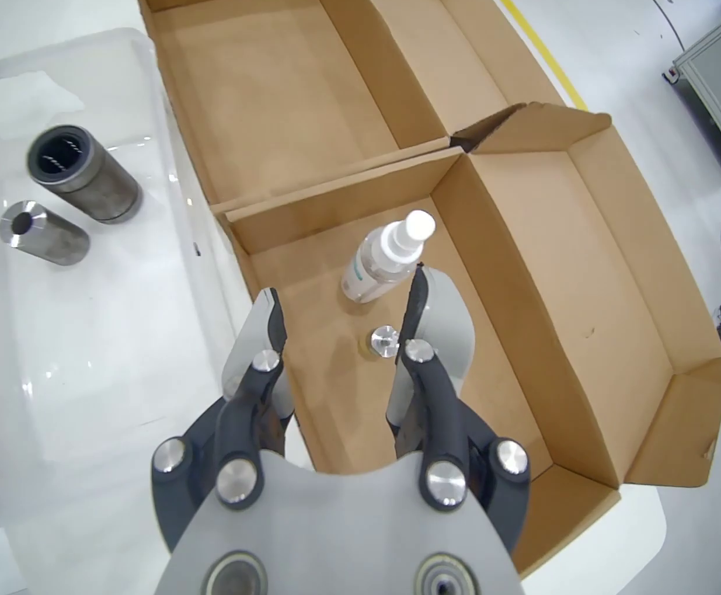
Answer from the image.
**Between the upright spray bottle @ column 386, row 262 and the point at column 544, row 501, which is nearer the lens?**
The upright spray bottle @ column 386, row 262.

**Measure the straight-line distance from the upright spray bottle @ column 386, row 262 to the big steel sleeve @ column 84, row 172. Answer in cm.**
22.2 cm.

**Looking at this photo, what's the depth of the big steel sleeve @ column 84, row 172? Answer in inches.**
7.0 in.

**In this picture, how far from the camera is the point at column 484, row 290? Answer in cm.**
28.4 cm.

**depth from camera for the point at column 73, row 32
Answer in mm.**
258 mm.

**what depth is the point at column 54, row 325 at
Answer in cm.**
21.8 cm.

